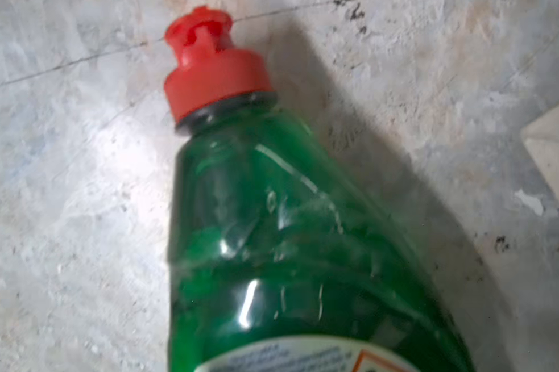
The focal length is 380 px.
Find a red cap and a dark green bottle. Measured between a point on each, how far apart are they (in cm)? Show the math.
Red cap: pixel (219, 72), depth ≈ 10.2 cm
Dark green bottle: pixel (321, 360), depth ≈ 8.9 cm
Offset in the image plane ≈ 7.2 cm
Depth offset = 10.2 − 8.9 = 1.3 cm
Total distance = √(offset in the image plane² + depth offset²) = √(7.2² + 1.3²) = 7.3 cm
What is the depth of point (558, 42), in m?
0.13
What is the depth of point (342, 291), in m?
0.09
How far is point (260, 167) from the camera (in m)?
0.10
